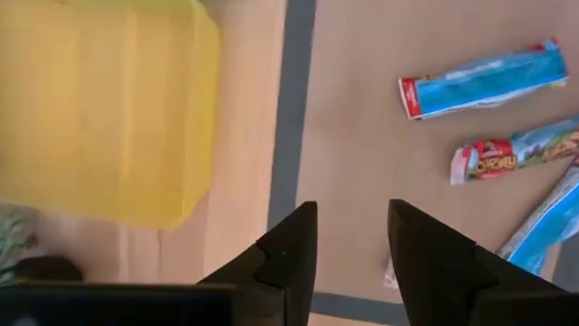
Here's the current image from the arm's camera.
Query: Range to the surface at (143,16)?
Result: 32.3 cm
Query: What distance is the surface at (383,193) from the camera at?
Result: 31.5 cm
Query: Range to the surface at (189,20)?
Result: 31.6 cm
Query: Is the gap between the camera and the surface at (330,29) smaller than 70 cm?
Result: Yes
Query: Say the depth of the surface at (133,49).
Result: 33.1 cm
